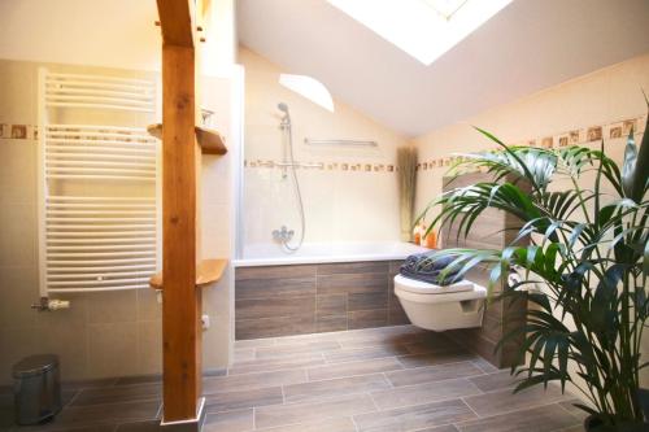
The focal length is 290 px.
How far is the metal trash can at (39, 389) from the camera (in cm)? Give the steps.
Endpoints: (36, 354), (36, 424)
True span ≈ 33.1 cm
Span in pixels = 424 - 354 = 70 px
Distance from the camera = focal length * true span / span in pixels = 290 * 33.1 / 70 = 137.1 cm
